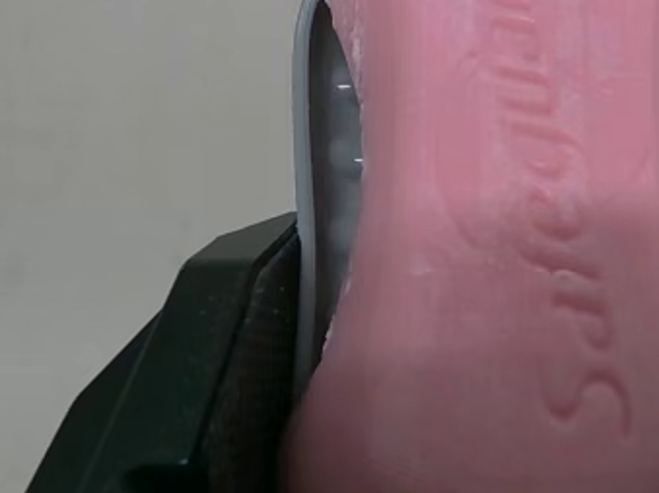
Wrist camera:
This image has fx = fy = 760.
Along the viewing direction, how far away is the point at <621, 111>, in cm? ~7.2 centimetres
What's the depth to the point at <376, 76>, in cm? ~7.8 centimetres
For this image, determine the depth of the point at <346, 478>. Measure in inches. ~2.7 inches
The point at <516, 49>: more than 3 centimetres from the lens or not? Yes
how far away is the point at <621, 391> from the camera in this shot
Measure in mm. ~65 millimetres
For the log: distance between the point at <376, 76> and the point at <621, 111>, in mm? ~25 millimetres
